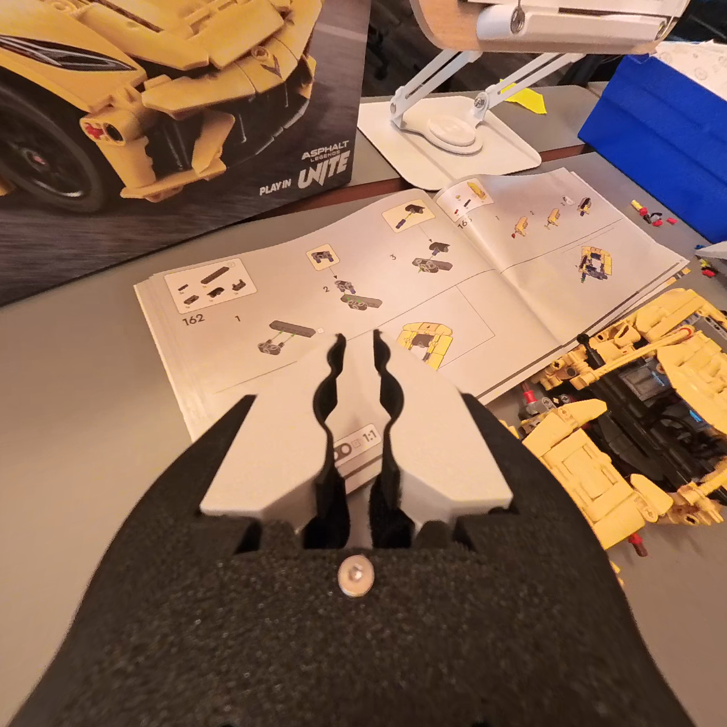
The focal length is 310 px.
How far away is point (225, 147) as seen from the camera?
20.5 centimetres

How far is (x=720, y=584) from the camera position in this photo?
0.644ft

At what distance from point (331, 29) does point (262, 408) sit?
0.832ft

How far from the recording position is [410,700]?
0.038 metres

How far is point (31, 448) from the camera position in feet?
0.523

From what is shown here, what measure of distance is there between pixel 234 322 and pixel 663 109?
1.866 ft

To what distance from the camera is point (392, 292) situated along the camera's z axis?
240 millimetres

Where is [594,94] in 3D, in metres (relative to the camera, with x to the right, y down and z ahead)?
(0.430, -0.502, 0.568)

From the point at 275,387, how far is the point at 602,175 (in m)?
0.557

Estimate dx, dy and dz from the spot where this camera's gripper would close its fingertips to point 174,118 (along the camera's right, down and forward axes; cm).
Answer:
(-10.9, -12.7, 2.4)

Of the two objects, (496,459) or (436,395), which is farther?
(436,395)

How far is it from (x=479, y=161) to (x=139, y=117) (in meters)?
0.355

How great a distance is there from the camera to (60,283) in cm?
19.9

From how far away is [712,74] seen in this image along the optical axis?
0.389m

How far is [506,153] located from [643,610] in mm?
472

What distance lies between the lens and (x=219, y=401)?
18.5 cm

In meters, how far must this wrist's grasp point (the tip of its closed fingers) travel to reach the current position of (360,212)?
0.162

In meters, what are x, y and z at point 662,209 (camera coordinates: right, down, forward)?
(0.405, -0.208, 0.413)

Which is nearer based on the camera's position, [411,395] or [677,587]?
[411,395]

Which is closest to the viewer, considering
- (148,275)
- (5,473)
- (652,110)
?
(5,473)

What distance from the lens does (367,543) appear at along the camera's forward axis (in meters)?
0.169

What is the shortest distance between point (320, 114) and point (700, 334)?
30.9 centimetres

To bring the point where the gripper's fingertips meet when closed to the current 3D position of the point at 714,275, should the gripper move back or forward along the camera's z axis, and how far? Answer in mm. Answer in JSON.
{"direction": "forward", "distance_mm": 207}

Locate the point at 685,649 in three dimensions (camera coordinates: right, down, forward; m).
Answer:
(0.185, 0.164, 0.175)

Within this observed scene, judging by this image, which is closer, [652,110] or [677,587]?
[677,587]

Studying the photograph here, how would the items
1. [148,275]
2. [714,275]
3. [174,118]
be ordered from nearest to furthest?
[174,118] → [148,275] → [714,275]

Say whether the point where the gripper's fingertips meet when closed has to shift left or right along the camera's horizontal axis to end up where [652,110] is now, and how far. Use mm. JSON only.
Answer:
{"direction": "right", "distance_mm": 367}
